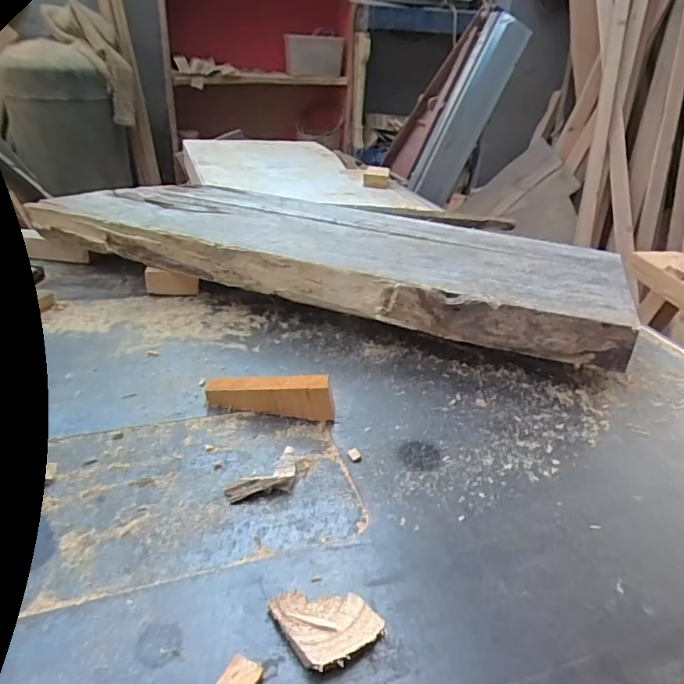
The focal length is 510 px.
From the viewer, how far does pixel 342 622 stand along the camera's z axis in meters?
0.261

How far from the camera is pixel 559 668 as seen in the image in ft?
0.827

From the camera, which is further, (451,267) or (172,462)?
(451,267)

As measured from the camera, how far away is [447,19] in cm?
225.7

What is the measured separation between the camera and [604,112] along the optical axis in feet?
6.553

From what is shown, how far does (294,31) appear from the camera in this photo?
2300 millimetres

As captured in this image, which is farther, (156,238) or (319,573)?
(156,238)

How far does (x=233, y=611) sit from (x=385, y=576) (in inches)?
3.34

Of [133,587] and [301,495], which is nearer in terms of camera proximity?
[133,587]

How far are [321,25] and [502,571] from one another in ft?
8.146

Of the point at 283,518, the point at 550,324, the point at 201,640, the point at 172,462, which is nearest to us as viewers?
the point at 201,640

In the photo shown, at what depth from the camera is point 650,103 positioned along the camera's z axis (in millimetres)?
1939

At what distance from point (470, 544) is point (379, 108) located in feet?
8.167

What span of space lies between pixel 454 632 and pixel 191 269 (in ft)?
1.432

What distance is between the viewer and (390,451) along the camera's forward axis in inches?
15.02

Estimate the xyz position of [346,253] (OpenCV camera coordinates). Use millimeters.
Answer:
(5, -94, 547)

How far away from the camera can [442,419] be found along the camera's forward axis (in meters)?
0.419

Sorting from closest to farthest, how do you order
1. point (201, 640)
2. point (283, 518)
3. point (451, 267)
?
point (201, 640), point (283, 518), point (451, 267)

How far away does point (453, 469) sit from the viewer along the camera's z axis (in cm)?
36.8

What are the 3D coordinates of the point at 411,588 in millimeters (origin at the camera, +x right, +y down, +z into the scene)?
(39, 137, 286)

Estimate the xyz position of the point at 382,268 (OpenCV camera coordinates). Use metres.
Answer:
(0.040, -0.072, 0.509)

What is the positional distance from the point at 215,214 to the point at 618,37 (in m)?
2.022

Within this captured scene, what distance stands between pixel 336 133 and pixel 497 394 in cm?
220.0
